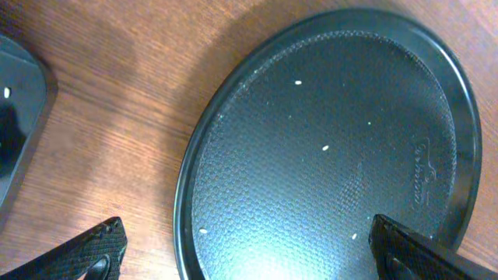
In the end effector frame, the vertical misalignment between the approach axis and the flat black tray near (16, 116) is 15mm up.
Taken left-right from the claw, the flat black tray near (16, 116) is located 151mm to the left.
